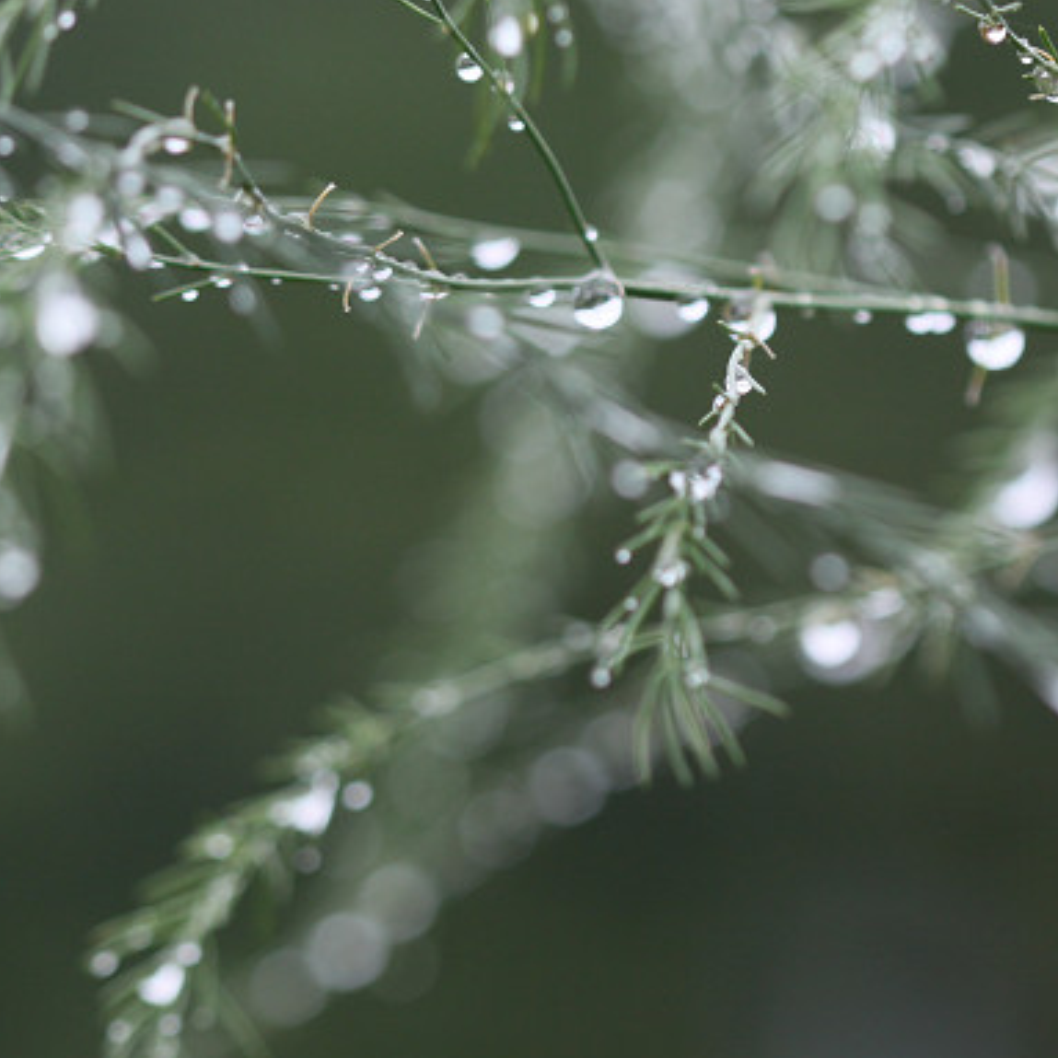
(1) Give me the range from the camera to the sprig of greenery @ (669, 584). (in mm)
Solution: I'd say 136 millimeters.
